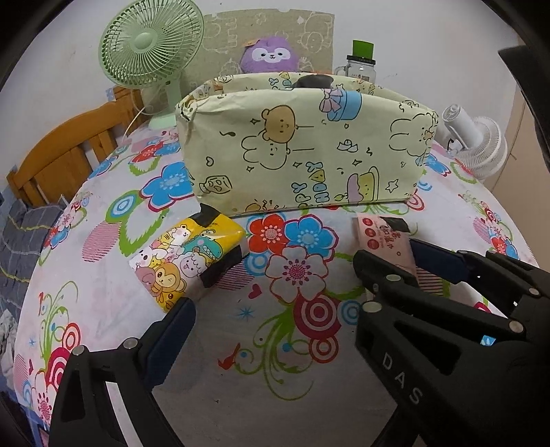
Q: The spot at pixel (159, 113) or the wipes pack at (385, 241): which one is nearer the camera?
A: the wipes pack at (385, 241)
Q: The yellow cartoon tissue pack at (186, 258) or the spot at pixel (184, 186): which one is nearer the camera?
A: the yellow cartoon tissue pack at (186, 258)
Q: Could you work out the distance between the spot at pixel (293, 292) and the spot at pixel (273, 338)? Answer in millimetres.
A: ~32 mm
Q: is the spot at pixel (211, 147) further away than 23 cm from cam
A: no
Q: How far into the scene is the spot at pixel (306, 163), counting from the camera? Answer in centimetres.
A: ~13.4 cm
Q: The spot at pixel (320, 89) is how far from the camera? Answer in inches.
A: ~3.8 in
